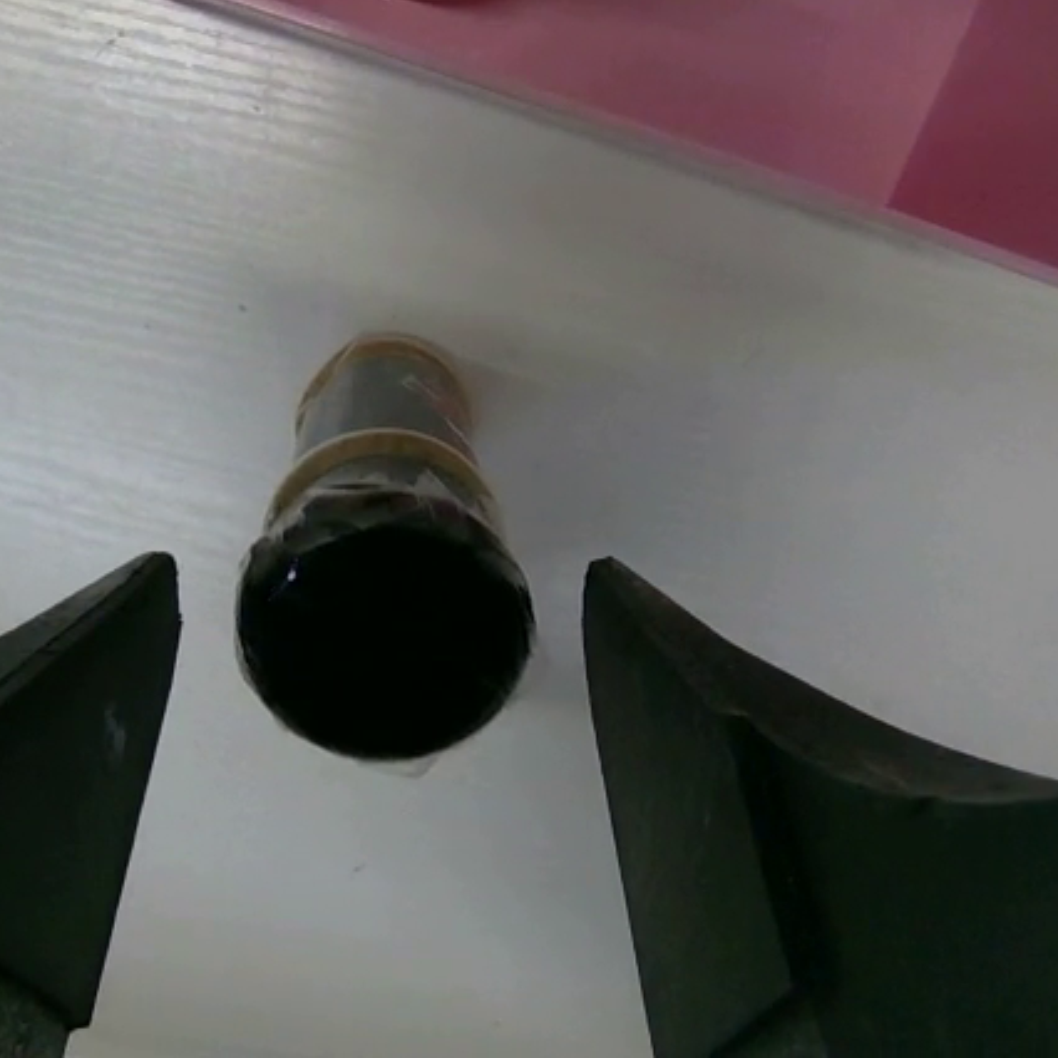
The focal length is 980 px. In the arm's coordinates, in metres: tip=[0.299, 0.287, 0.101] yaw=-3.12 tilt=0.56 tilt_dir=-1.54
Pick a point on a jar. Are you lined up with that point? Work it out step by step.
Jar: at (386, 614)
Going straight down, the gripper lands at: (376, 579)
Error right in the picture ≈ 0.002 m
Error up in the picture ≈ 0.004 m
Picture right, in the arm's axes = (cos(yaw), sin(yaw)) = (cos(-3.12), sin(-3.12)) = (-1.000, -0.022)
Picture up, in the arm's axes = (-sin(yaw), cos(yaw)) = (0.022, -1.000)
Move = error right × picture right + error up × picture up = 0.002 × (-1.000, -0.022) + 0.004 × (0.022, -1.000) = (-0.002, -0.004) m
New position = tip + move = (0.299, 0.287) + (-0.002, -0.004) = (0.297, 0.283) m
Length of the move = √((-0.002)² + (-0.004)²) = 0.004 m
Lined up (within 0.02 m)? 0.004 < 0.02, so yes
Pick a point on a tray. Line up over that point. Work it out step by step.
Tray: at (766, 40)
Going straight down, the gripper lands at: (376, 579)
Error right in the picture ≈ 0.078 m
Error up in the picture ≈ 0.084 m
Picture right, in the arm's axes = (cos(yaw), sin(yaw)) = (cos(-3.12), sin(-3.12)) = (-1.000, -0.022)
Picture up, in the arm's axes = (-sin(yaw), cos(yaw)) = (0.022, -1.000)
Move = error right × picture right + error up × picture up = 0.078 × (-1.000, -0.022) + 0.084 × (0.022, -1.000) = (-0.076, -0.086) m
New position = tip + move = (0.299, 0.287) + (-0.076, -0.086) = (0.223, 0.201) m
Length of the move = √((-0.076)² + (-0.086)²) = 0.115 m
Lined up before moving (within 0.02 m)? 0.115 ≥ 0.02, so no
